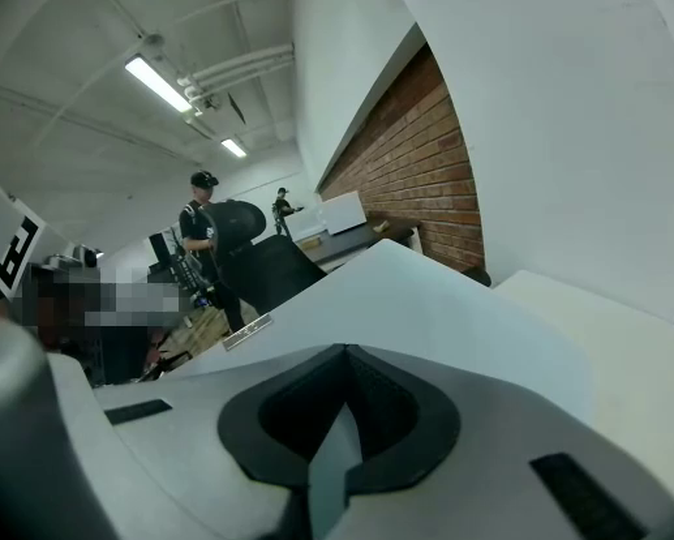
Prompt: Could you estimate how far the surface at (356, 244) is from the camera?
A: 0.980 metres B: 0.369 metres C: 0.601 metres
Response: A

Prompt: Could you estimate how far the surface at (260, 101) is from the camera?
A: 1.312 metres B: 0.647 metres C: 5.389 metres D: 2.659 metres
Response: D

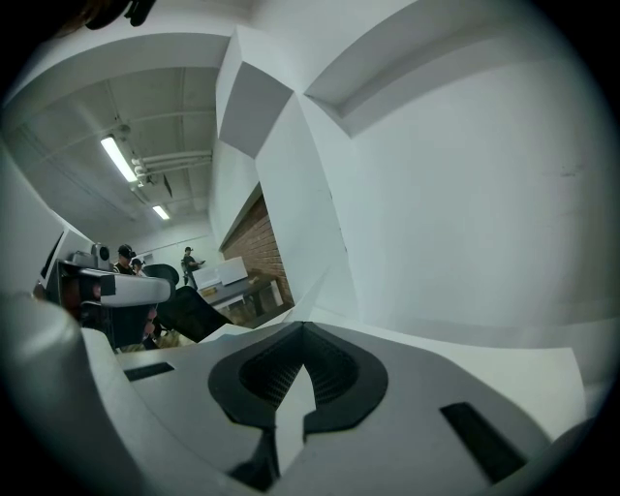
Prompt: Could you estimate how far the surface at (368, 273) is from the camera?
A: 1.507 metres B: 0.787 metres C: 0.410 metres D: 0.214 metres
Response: C

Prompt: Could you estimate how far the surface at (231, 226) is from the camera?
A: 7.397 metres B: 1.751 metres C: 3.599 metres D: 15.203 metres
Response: B

